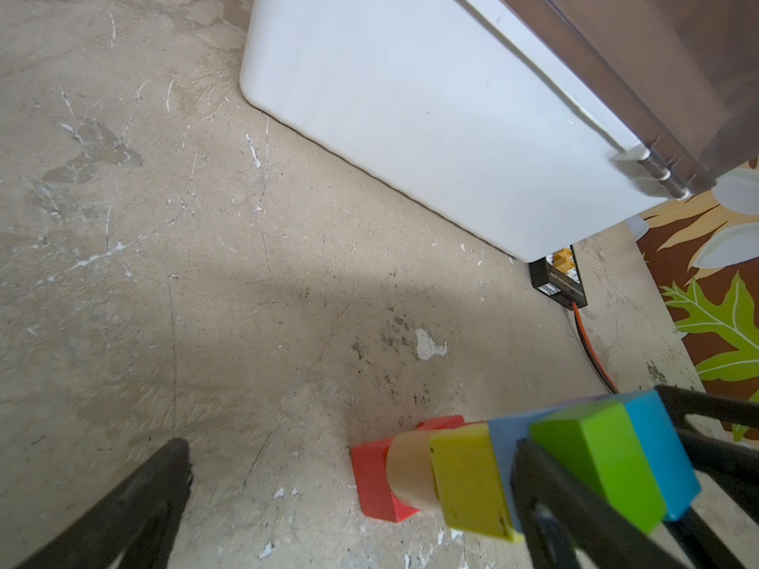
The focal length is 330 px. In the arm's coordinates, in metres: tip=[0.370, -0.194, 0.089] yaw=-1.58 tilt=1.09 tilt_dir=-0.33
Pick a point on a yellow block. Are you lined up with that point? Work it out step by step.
Yellow block: pixel (467, 483)
Going straight down, the gripper lands at: (263, 471)
Error right in the picture ≈ 0.047 m
Error up in the picture ≈ -0.006 m
Picture right, in the arm's axes = (cos(yaw), sin(yaw)) = (cos(-1.58), sin(-1.58)) = (-0.009, -1.000)
Picture up, in the arm's axes = (-sin(yaw), cos(yaw)) = (1.000, -0.009)
Move = error right × picture right + error up × picture up = 0.047 × (-0.009, -1.000) + (-0.006) × (1.000, -0.009) = (-0.006, -0.047) m
New position = tip + move = (0.370, -0.194) + (-0.006, -0.047) = (0.364, -0.241) m
Length of the move = √((-0.006)² + (-0.047)²) = 0.047 m
Lined up (within 0.02 m)? 0.047 ≥ 0.02, so no
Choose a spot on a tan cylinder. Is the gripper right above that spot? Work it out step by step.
Tan cylinder: pixel (411, 471)
Going straight down, the gripper lands at: (263, 471)
Error right in the picture ≈ 0.048 m
Error up in the picture ≈ -0.002 m
Picture right, in the arm's axes = (cos(yaw), sin(yaw)) = (cos(-1.58), sin(-1.58)) = (-0.009, -1.000)
Picture up, in the arm's axes = (-sin(yaw), cos(yaw)) = (1.000, -0.009)
Move = error right × picture right + error up × picture up = 0.048 × (-0.009, -1.000) + (-0.002) × (1.000, -0.009) = (-0.002, -0.048) m
New position = tip + move = (0.370, -0.194) + (-0.002, -0.048) = (0.368, -0.242) m
Length of the move = √((-0.002)² + (-0.048)²) = 0.048 m
Lined up (within 0.02 m)? 0.048 ≥ 0.02, so no
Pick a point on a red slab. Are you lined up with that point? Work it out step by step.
Red slab: pixel (371, 478)
Going straight down, the gripper lands at: (263, 471)
Error right in the picture ≈ 0.049 m
Error up in the picture ≈ -0.004 m
Picture right, in the arm's axes = (cos(yaw), sin(yaw)) = (cos(-1.58), sin(-1.58)) = (-0.009, -1.000)
Picture up, in the arm's axes = (-sin(yaw), cos(yaw)) = (1.000, -0.009)
Move = error right × picture right + error up × picture up = 0.049 × (-0.009, -1.000) + (-0.004) × (1.000, -0.009) = (-0.004, -0.049) m
New position = tip + move = (0.370, -0.194) + (-0.004, -0.049) = (0.366, -0.243) m
Length of the move = √((-0.004)² + (-0.049)²) = 0.049 m
Lined up (within 0.02 m)? 0.049 ≥ 0.02, so no
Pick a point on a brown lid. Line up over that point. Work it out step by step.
Brown lid: pixel (636, 59)
Going straight down, the gripper lands at: (263, 471)
Error right in the picture ≈ 0.131 m
Error up in the picture ≈ 0.178 m
Picture right, in the arm's axes = (cos(yaw), sin(yaw)) = (cos(-1.58), sin(-1.58)) = (-0.009, -1.000)
Picture up, in the arm's axes = (-sin(yaw), cos(yaw)) = (1.000, -0.009)
Move = error right × picture right + error up × picture up = 0.131 × (-0.009, -1.000) + 0.178 × (1.000, -0.009) = (0.177, -0.133) m
New position = tip + move = (0.370, -0.194) + (0.177, -0.133) = (0.547, -0.327) m
Length of the move = √(0.177² + (-0.133)²) = 0.221 m
Lined up already (within 0.02 m)? 0.221 ≥ 0.02, so no
